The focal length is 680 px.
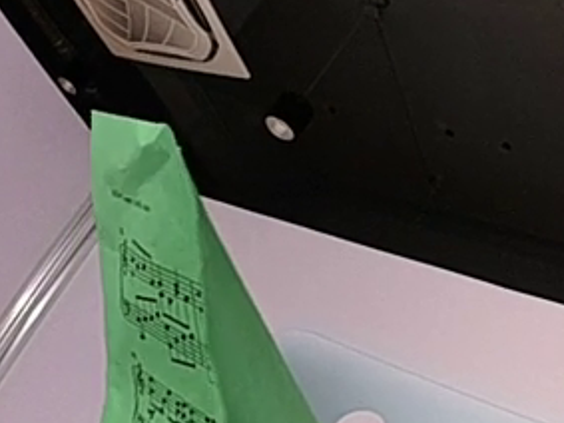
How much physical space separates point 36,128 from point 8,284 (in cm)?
18.9

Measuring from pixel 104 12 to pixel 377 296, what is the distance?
105.12 inches

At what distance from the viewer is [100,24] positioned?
10.004 ft

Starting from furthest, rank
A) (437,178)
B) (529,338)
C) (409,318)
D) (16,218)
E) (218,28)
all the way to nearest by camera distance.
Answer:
(437,178), (218,28), (16,218), (409,318), (529,338)

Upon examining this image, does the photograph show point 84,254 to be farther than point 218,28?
No

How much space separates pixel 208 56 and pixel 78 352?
2.221 metres

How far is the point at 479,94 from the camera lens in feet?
10.707

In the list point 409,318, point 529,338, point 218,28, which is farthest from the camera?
point 218,28

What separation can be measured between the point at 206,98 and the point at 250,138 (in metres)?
0.367

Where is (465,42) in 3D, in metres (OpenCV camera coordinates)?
(0.850, -0.789, 3.032)

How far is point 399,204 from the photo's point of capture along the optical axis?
419.4 centimetres

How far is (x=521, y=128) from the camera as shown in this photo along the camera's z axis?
3.299 meters

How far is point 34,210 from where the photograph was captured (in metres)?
0.784

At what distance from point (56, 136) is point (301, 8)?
2.818m

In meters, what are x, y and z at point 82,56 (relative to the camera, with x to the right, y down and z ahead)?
(-1.164, -0.890, 3.777)

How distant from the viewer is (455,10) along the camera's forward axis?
114.16 inches

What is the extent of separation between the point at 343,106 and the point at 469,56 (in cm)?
98.0

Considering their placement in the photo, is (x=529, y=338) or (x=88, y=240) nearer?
(x=529, y=338)

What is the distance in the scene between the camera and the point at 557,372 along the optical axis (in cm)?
51.9

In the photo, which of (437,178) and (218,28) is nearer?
(218,28)

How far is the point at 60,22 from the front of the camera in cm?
358.1

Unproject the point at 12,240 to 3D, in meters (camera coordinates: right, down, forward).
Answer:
(-0.321, 0.034, 0.769)

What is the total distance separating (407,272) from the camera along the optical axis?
628 mm
